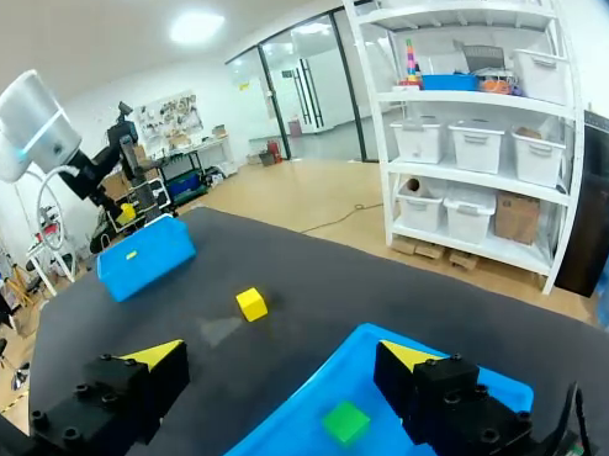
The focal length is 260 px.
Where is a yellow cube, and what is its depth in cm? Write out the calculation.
Position in the image: (250, 300)
Endpoints: (245, 291), (259, 317)
Size in pixels = √((259 - 245)² + (317 - 291)²) = 30 px
True size ≈ 4.1 cm
Depth = focal length · true size / size in pixels = 260 · 4.1 / 30 = 35.5 cm
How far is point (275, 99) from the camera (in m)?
3.623
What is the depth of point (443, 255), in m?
1.413
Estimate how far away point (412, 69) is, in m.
1.046
